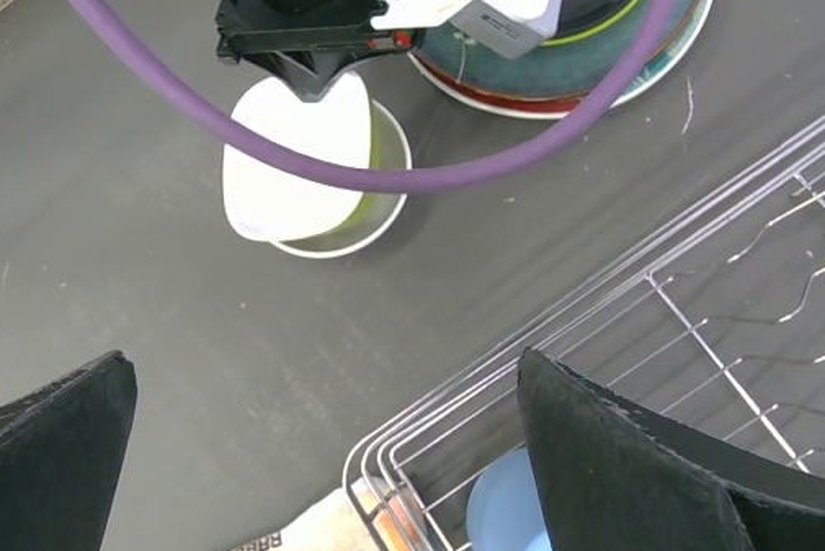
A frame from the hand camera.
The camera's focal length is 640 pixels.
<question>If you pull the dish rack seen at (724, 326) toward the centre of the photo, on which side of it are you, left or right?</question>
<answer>left</answer>
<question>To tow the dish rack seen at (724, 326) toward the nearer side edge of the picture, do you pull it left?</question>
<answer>no</answer>
